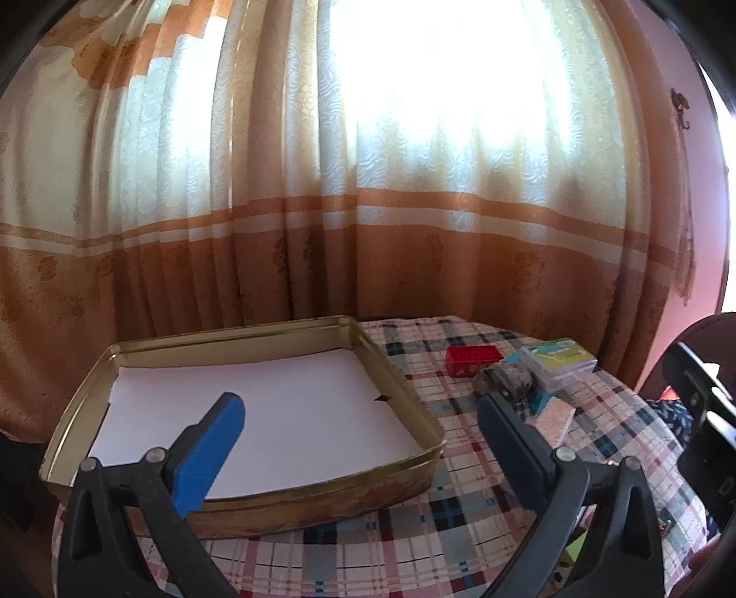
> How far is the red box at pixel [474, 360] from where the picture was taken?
~28.6 centimeters.
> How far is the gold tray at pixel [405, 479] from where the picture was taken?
~14.6 centimeters.
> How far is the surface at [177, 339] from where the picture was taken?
~25.5 centimeters.
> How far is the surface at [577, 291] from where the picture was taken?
~43.5 centimeters.
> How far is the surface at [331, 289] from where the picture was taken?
~56.3 centimeters.
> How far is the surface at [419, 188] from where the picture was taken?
~49.0 centimeters.
